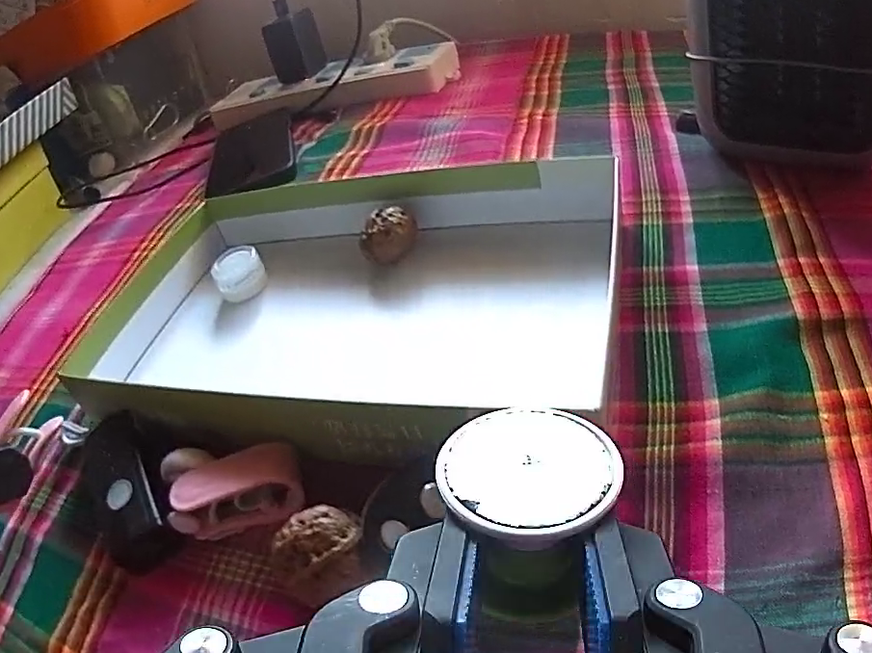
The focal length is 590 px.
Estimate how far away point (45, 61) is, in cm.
43.5
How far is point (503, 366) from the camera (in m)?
0.222
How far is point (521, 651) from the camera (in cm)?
14.4
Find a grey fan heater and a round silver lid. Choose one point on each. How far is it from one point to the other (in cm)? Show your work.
Grey fan heater: at (797, 57), depth ≈ 25.0 cm
Round silver lid: at (528, 472), depth ≈ 10.4 cm
Difference in the image plane ≈ 21.2 cm
Depth difference = 25.0 - 10.4 = 14.6 cm
Straight-line distance = sqrt(difference in the image plane^2 + depth difference^2) = sqrt(21.2^2 + 14.6^2) = 25.7 cm
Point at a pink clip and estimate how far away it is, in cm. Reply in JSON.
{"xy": [233, 485], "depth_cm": 17.3}
